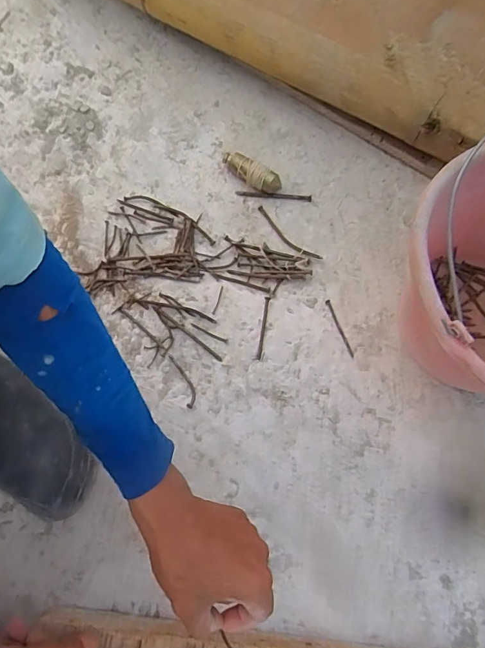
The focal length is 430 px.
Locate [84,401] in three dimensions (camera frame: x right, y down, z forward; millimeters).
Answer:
(-113, 56, 299)

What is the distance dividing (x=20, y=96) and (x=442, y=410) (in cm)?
66.3

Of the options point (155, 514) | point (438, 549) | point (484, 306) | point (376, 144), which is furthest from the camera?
point (376, 144)

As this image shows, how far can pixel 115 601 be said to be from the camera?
415mm

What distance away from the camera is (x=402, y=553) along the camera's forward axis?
43.8cm

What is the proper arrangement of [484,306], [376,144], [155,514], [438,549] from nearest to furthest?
[155,514] → [438,549] → [484,306] → [376,144]

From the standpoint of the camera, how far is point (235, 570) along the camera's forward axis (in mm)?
308

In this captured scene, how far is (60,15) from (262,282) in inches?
19.05

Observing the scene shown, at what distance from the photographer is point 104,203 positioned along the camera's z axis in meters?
0.54

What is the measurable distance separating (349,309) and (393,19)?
1.418 ft

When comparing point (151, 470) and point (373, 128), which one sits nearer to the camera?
point (151, 470)

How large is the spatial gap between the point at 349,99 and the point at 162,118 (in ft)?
0.79

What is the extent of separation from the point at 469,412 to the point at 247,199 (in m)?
0.36

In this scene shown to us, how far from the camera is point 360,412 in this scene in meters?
0.48

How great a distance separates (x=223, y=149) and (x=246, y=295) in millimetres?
202

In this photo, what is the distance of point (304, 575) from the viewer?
42.6cm

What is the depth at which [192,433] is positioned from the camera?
1.522ft

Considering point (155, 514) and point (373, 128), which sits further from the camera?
point (373, 128)

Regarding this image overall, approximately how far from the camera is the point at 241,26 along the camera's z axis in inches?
20.62

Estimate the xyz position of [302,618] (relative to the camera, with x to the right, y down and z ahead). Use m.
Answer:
(0.061, 0.297, 0.414)

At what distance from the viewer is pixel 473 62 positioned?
1.926ft

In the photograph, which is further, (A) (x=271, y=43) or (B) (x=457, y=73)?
(B) (x=457, y=73)

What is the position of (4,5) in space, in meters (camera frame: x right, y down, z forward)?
(-0.336, -0.446, 0.620)
